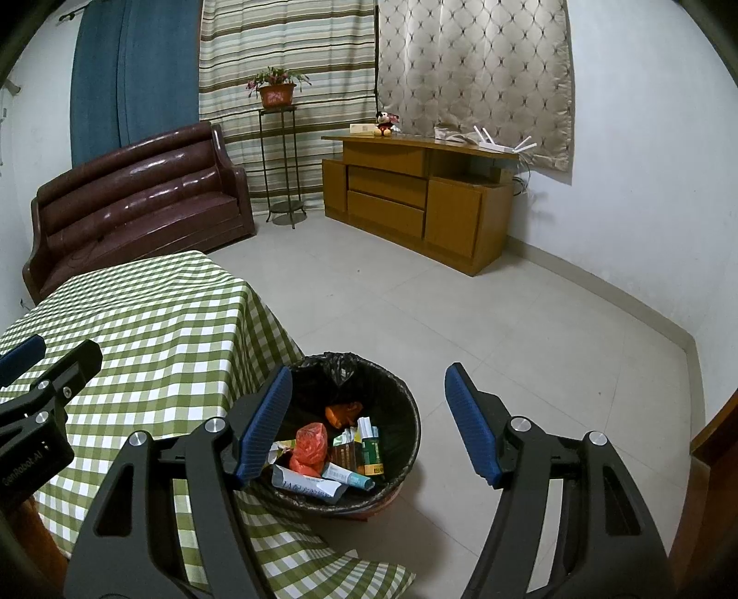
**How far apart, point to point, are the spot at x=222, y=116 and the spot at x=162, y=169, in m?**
It comes to 0.700m.

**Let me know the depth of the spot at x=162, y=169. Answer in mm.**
It's roughly 1650mm from the lens.

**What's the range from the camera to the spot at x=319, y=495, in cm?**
Somewhere near 27.0cm.

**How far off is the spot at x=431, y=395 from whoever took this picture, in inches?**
Estimated at 35.7in.

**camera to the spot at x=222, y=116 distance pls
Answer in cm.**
Close to 185.8cm.

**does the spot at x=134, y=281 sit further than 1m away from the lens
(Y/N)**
N.

